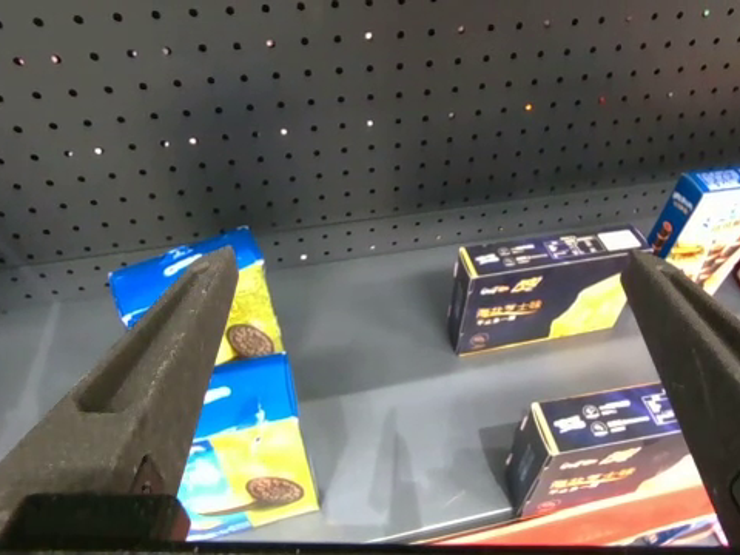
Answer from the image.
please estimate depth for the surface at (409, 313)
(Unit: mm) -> 496 mm
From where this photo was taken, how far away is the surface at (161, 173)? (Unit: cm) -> 44.0 cm
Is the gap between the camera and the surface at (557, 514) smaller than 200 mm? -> no
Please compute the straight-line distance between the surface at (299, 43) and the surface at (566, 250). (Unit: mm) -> 263 mm
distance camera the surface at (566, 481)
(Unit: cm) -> 32.1 cm
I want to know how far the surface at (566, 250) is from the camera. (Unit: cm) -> 40.3 cm
